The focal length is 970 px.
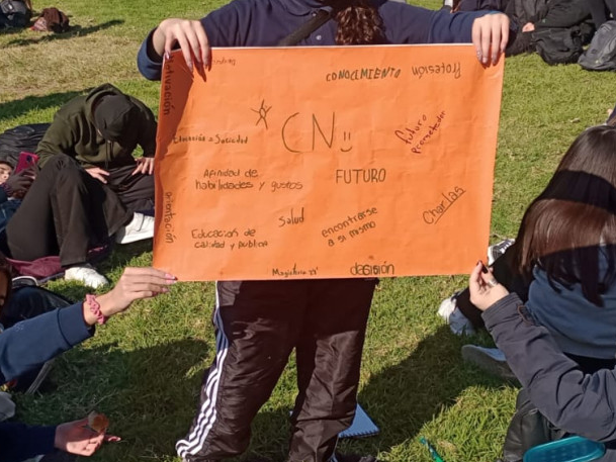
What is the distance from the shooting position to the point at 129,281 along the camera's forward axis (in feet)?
9.23

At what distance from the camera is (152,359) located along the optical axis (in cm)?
515

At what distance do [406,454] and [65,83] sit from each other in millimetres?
8541

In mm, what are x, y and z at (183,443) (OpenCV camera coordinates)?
(-505, 860, 3892)

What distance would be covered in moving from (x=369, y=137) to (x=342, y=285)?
739mm

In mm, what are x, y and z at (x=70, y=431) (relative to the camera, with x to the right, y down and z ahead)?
(-873, 735, 3499)

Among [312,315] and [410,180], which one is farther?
[312,315]

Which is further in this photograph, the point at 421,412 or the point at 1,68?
the point at 1,68

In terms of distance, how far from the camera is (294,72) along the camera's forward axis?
2859 millimetres

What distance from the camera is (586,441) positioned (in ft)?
11.6

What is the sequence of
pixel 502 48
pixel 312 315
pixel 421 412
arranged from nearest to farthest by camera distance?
pixel 502 48 < pixel 312 315 < pixel 421 412

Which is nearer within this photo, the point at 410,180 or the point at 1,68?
the point at 410,180

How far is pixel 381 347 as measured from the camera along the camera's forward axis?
5.35 m

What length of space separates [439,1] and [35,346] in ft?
46.8

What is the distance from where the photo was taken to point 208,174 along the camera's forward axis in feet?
9.57

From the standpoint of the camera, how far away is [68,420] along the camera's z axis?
4.59m

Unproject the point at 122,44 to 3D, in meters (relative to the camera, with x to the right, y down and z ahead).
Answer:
(-2.69, -2.70, 13.85)

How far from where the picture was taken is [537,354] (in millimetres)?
2755

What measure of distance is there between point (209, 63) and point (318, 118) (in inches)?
14.7

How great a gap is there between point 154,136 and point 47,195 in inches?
42.8

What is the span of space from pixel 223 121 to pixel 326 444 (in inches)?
61.6

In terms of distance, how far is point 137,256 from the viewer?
6564 millimetres

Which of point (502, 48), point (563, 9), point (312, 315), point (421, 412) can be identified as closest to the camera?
point (502, 48)
